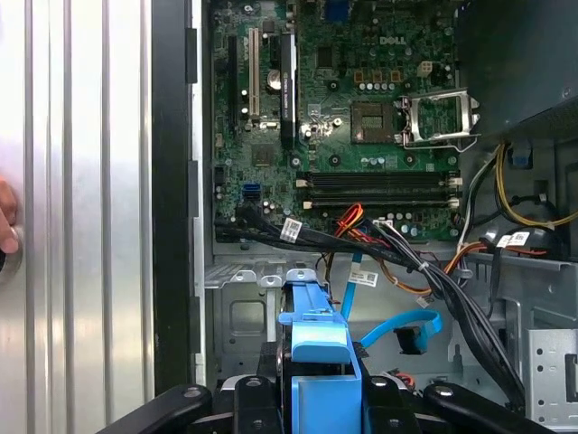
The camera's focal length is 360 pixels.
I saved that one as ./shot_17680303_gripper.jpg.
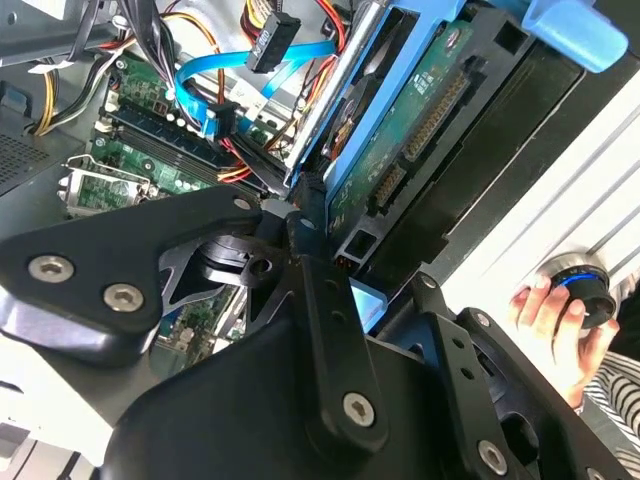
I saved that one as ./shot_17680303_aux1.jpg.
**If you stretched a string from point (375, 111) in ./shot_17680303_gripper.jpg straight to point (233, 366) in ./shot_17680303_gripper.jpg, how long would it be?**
29cm

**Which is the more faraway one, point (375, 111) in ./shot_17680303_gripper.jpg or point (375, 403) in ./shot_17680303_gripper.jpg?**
point (375, 111) in ./shot_17680303_gripper.jpg

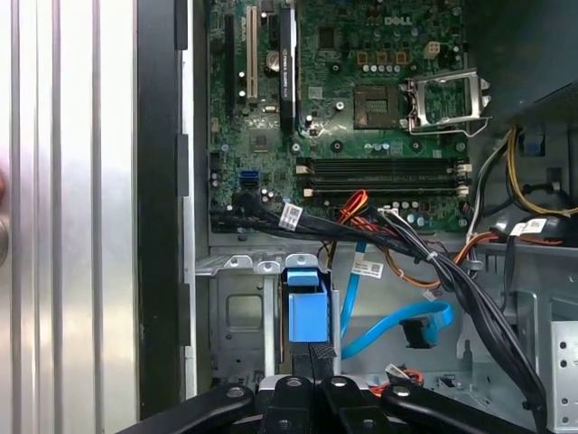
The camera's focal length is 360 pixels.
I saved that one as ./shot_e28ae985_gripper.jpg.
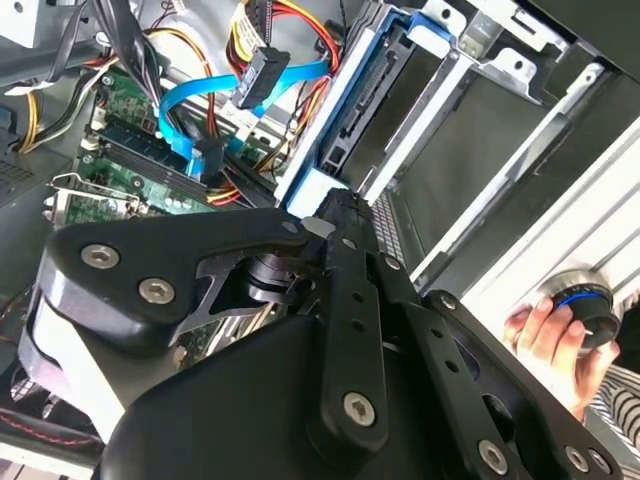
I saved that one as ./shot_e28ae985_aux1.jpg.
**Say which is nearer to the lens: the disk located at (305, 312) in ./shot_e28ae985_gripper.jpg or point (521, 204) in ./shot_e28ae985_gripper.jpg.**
the disk located at (305, 312) in ./shot_e28ae985_gripper.jpg

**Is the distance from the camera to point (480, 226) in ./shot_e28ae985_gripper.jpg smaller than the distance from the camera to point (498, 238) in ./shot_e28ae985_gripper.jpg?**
nope

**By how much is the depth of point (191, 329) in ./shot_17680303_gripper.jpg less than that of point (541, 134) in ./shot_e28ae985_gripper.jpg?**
15cm

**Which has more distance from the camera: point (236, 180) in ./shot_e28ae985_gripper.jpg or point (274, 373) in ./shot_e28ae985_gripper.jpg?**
point (236, 180) in ./shot_e28ae985_gripper.jpg

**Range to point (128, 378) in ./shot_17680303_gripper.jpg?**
37cm

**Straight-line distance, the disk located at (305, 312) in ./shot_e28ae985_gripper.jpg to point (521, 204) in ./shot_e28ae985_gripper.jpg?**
24cm

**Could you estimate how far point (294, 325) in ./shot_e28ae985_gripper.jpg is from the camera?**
19cm

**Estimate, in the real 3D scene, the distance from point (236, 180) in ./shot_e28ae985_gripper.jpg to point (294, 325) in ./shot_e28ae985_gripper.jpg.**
18cm

